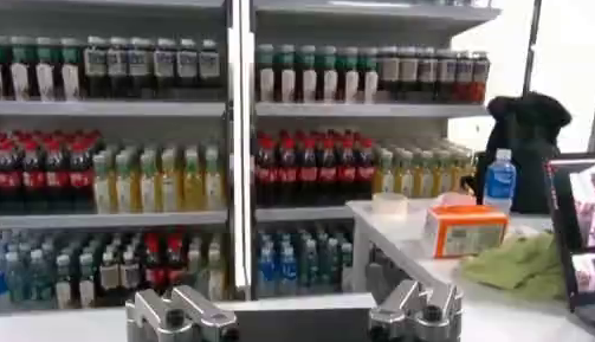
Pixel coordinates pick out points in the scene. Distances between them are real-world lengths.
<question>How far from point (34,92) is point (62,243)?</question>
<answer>That's roughly 0.54 m.</answer>
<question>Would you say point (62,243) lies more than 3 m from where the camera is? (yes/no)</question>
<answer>no</answer>
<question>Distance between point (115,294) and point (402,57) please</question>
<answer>~1.29 m</answer>
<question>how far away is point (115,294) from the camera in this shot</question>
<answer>That's 1.29 m.</answer>
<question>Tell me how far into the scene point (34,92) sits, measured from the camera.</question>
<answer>Close to 1.22 m.</answer>
